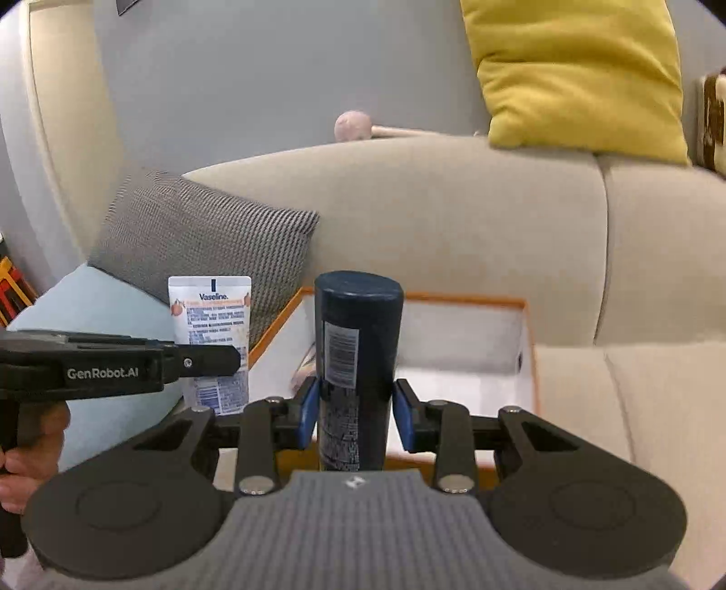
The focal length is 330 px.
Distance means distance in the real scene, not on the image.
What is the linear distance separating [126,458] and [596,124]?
626 millimetres

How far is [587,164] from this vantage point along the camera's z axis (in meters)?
0.42

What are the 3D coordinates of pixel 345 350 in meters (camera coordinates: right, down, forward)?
(-0.004, 0.015, 0.117)

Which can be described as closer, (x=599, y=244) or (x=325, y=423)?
(x=325, y=423)

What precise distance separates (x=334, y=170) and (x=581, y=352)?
48.6cm

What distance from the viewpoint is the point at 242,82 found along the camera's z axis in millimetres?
625

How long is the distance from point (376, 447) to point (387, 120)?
631 mm

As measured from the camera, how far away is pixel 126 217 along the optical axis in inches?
21.51

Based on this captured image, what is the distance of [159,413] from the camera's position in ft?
1.37

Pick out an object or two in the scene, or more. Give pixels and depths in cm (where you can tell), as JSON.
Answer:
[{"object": "tube", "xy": [211, 327]}, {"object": "grey patterned cushion", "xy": [191, 241], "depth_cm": 51.4}, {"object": "sofa", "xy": [454, 218], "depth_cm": 48.8}, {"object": "can", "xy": [356, 363], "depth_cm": 11.8}, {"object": "box", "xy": [463, 300], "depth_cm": 39.0}, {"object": "yellow cushion", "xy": [581, 77], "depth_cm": 36.3}]

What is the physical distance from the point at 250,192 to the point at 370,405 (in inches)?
21.75

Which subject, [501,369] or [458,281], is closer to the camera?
[501,369]

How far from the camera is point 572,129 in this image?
40.4cm

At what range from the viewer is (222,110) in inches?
26.48

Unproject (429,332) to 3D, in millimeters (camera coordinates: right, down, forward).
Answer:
(93, 33, 435)

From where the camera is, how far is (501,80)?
43.6cm

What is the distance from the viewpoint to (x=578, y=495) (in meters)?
0.05

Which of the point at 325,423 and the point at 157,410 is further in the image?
the point at 157,410
